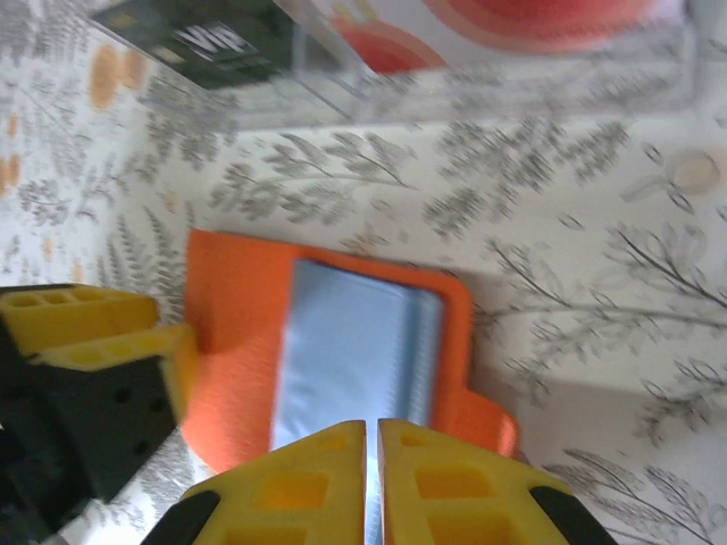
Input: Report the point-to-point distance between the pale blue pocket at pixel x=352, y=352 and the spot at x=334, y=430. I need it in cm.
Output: 6.0
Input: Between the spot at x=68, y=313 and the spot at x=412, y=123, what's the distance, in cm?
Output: 16.0
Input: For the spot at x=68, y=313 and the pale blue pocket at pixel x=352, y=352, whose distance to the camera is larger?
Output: spot at x=68, y=313
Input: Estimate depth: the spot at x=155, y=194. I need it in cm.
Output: 24.1
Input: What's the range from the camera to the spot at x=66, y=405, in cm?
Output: 13.7
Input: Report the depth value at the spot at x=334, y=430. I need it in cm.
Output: 8.4
